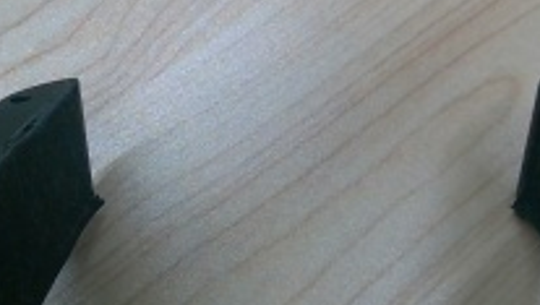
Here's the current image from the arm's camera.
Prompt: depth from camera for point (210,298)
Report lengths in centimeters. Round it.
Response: The depth is 10 centimeters.

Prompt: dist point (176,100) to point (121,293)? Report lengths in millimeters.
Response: About 38 millimeters.

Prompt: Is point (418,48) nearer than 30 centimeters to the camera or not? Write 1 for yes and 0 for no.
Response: 1

